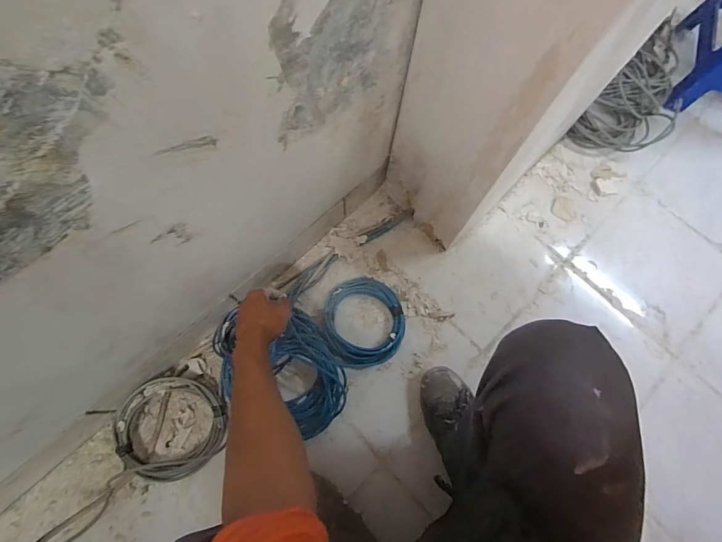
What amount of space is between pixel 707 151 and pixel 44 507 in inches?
64.66

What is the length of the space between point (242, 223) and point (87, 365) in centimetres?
28.3

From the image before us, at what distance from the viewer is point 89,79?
0.26m

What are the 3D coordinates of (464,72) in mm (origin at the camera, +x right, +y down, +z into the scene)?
(136, -260, 482)

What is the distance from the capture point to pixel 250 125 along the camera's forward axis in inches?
16.25

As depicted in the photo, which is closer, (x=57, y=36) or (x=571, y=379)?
(x=57, y=36)

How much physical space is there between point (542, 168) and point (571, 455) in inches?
30.80

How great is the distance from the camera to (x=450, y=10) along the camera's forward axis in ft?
1.44

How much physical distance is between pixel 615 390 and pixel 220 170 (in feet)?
1.53

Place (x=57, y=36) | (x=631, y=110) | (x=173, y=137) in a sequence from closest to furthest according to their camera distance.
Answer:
(x=57, y=36) → (x=173, y=137) → (x=631, y=110)

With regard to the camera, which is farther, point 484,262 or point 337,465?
point 484,262

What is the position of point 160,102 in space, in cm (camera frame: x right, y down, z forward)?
(-17.0, -14.4, 31.3)

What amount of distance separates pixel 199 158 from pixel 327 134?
20.9 centimetres

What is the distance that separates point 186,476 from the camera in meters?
0.66

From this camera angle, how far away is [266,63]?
365mm

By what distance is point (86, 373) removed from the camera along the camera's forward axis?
0.52m

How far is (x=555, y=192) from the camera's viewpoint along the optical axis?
90.9cm

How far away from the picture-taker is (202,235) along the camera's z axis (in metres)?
0.50

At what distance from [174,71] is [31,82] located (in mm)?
98

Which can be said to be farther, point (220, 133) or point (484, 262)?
point (484, 262)

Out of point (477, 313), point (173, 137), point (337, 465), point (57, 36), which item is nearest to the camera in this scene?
point (57, 36)

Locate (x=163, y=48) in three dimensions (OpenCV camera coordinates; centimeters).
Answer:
(-15.1, -17.0, 28.1)

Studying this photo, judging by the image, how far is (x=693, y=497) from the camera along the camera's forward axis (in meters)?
0.70
